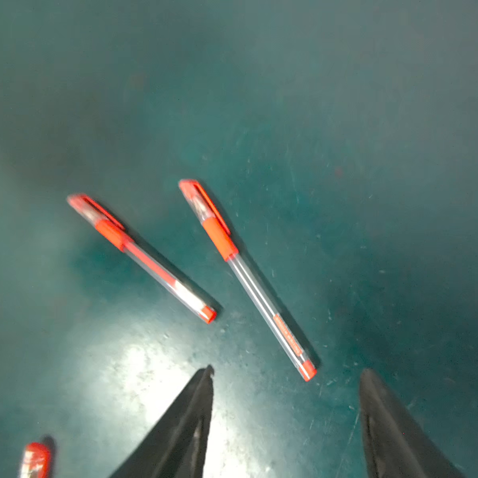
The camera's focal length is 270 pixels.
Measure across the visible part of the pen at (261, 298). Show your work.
Real span: about 15.0 cm
Edge pixels: (185, 179), (311, 377)
Span in the image = sqrt((311 - 185)^2 + (377 - 179)^2) = 235 px
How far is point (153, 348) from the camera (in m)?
0.18
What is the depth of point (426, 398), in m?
0.15
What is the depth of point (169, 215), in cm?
20.4
